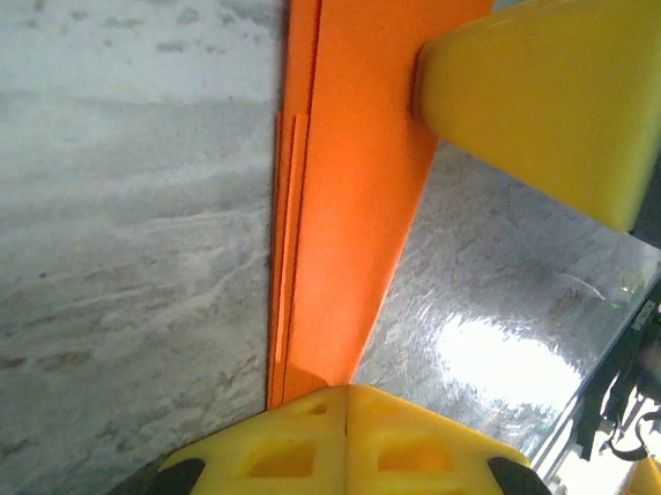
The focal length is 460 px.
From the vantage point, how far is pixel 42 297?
0.05 metres

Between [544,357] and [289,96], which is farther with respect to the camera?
[544,357]

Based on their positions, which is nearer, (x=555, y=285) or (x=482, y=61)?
(x=482, y=61)

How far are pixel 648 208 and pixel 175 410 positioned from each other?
0.07m

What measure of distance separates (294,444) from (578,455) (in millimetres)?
333

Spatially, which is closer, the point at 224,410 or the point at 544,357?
the point at 224,410

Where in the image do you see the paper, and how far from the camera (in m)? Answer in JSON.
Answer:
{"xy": [359, 160], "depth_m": 0.078}

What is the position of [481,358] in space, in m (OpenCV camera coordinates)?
(0.048, 0.035, 0.144)

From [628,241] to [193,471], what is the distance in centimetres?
26.6

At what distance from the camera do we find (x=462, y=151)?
0.10 m

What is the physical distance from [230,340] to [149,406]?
0.047 ft

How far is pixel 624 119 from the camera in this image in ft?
0.20

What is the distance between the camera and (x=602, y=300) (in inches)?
9.63

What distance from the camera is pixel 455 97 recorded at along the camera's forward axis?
0.07 meters

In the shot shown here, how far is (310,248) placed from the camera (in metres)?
0.08

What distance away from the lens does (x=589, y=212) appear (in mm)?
67

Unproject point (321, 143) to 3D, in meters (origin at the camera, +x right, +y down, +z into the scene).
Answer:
(-0.001, -0.016, 0.071)

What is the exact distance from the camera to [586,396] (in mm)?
287
